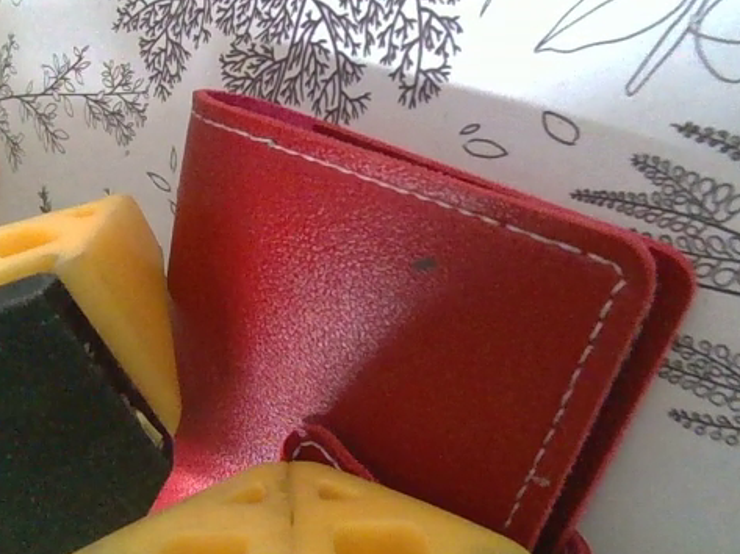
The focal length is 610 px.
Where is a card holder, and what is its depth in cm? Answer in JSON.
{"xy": [470, 332], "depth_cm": 7.3}
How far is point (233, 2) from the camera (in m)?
0.109
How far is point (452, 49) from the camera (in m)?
0.086
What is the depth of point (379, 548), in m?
0.072
